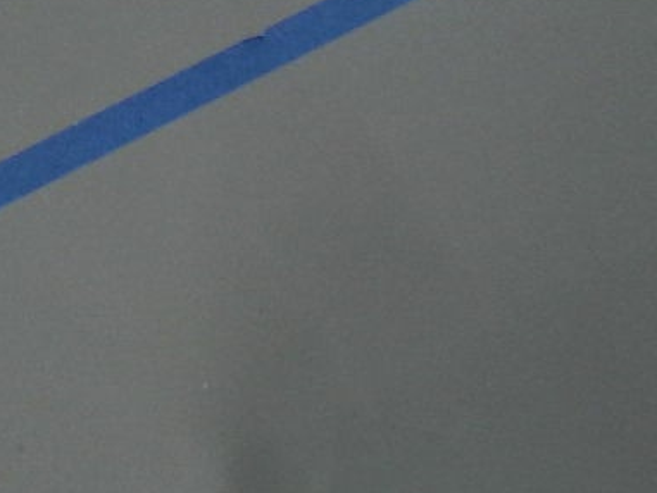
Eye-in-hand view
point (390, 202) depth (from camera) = 7.2 in
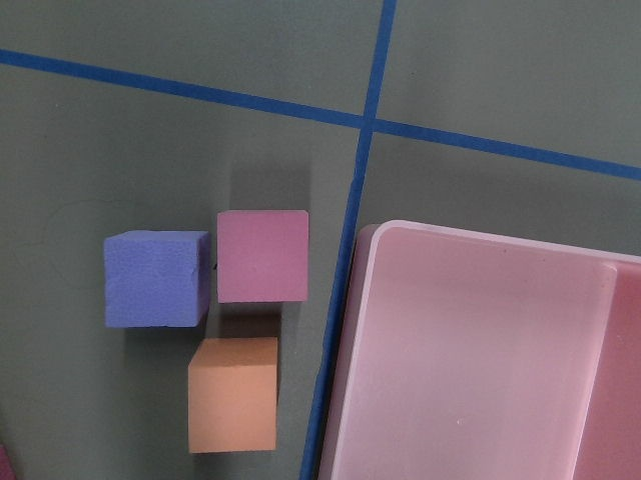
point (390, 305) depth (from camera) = 14.7 in
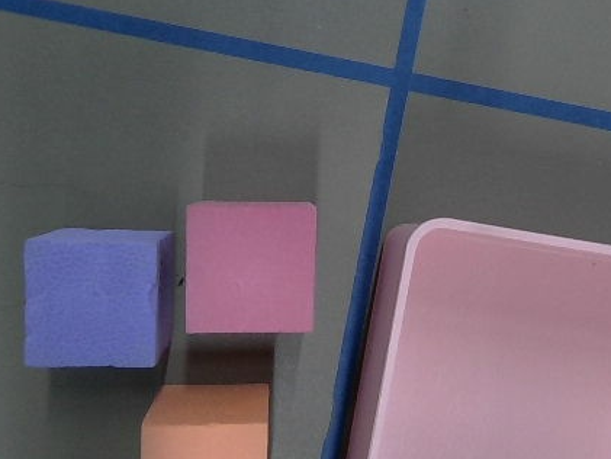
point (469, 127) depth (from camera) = 14.6 in
